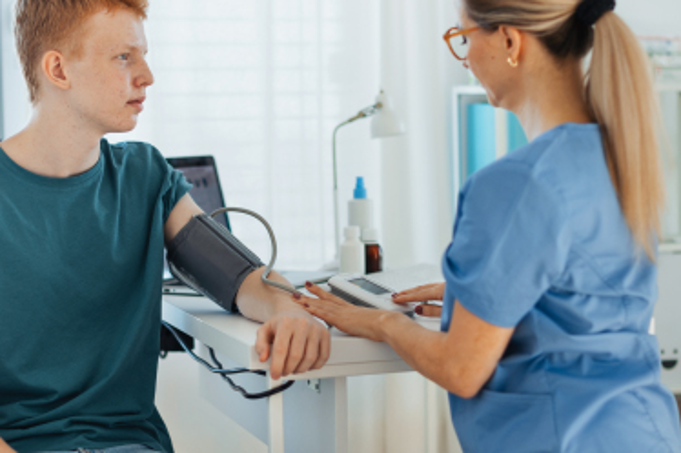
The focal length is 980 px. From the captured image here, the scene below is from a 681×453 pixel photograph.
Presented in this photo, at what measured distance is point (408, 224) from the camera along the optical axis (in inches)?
94.7

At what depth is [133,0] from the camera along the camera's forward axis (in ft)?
5.00

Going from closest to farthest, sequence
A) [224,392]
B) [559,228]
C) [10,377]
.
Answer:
[559,228] → [10,377] → [224,392]

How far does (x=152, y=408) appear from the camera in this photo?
1.55 meters

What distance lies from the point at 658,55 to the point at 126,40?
154cm

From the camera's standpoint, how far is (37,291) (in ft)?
4.74

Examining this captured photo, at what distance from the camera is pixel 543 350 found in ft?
3.78

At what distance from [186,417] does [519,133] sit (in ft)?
3.45

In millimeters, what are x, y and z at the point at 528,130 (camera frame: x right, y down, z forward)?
(249, -128, 1290)

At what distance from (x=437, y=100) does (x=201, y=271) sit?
1037 millimetres

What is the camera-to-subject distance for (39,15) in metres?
1.48

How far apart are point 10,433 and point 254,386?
17.2 inches

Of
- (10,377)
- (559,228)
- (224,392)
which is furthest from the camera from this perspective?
(224,392)

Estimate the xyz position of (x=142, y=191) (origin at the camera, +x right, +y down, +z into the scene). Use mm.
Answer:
(-317, -56, 1580)

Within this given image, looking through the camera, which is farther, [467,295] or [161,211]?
[161,211]

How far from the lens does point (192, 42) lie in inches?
90.5

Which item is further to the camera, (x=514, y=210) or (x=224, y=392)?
(x=224, y=392)

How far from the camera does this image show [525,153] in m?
1.15

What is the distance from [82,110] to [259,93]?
899 millimetres

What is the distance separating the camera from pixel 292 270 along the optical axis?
2222 millimetres

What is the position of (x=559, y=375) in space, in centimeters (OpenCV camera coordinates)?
(26, 17, 114)

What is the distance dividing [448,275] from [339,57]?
4.31ft
